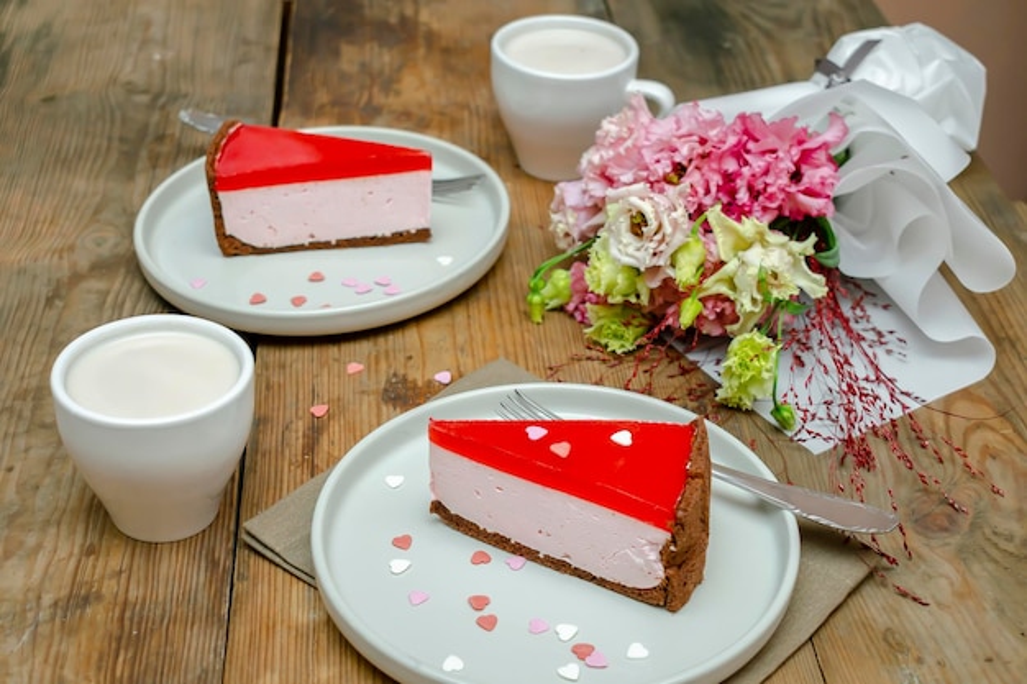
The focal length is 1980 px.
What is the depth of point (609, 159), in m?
1.010
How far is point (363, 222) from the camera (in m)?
1.060
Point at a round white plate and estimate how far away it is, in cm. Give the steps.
Location: (343, 271)
Opposite edges: (143, 271), (504, 238)
Apparent span = sqrt((504 - 143)**2 + (271 - 238)**2) = 363 px
Actual span ~ 19.0 cm
Depth = focal length * actual span / apparent span = 1980 * 19.0 / 363 = 103.6 cm
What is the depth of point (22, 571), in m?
0.842
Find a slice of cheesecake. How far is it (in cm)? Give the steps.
Location: (583, 496)
Opposite edges: (429, 460), (707, 528)
Apparent span = sqrt((707 - 429)**2 + (528 - 460)**2) = 286 px
Actual span ~ 12.2 cm
Depth = focal length * actual span / apparent span = 1980 * 12.2 / 286 = 84.5 cm
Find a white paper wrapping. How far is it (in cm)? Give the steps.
Location: (899, 209)
Opposite edges: (886, 28), (916, 402)
Apparent span = sqrt((916 - 886)**2 + (402 - 28)**2) = 375 px
Actual span ~ 19.5 cm
Depth = focal length * actual span / apparent span = 1980 * 19.5 / 375 = 103.0 cm
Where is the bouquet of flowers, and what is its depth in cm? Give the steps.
Location: (698, 238)
Opposite edges: (534, 274), (832, 212)
Apparent span = sqrt((832 - 534)**2 + (274 - 212)**2) = 304 px
Actual span ~ 15.2 cm
Depth = focal length * actual span / apparent span = 1980 * 15.2 / 304 = 99.0 cm
